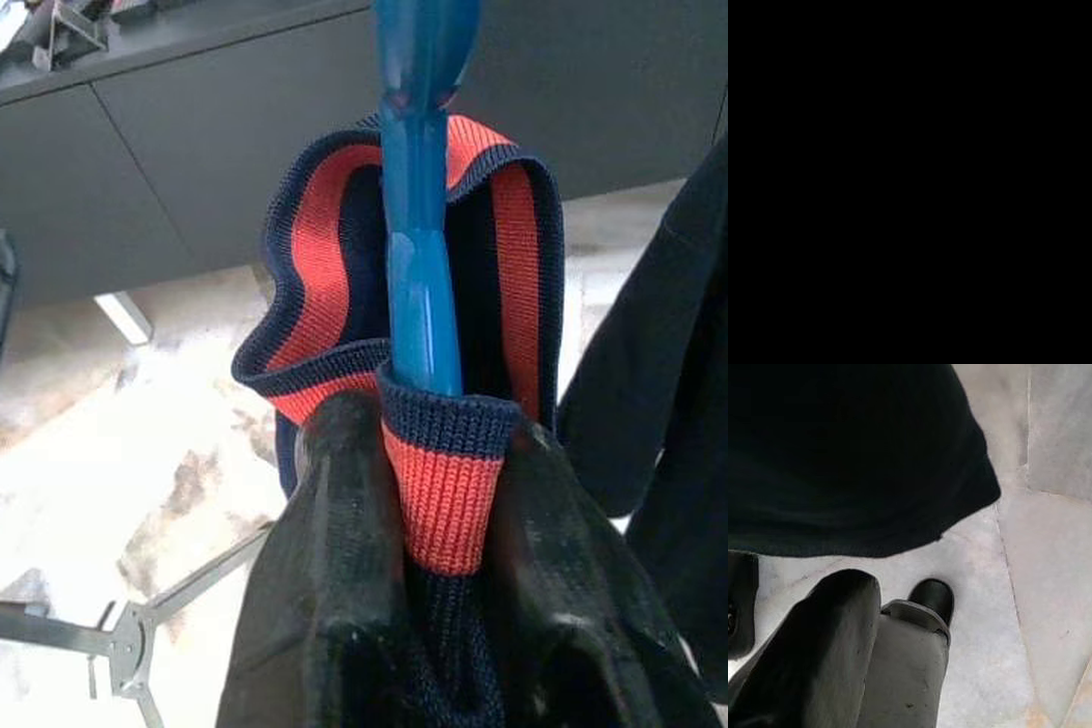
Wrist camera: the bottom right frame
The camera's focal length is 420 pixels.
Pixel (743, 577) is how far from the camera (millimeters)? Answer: Looks like 617 millimeters.
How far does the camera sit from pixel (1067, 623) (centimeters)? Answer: About 60.9 centimeters from the camera.
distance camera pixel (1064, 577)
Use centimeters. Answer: Estimated at 60.4 centimeters.
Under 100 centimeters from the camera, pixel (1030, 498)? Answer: yes
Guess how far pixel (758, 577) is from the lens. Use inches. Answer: Pixel (758, 577) sits about 25.1 inches away.
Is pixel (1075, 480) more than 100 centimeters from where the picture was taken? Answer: no
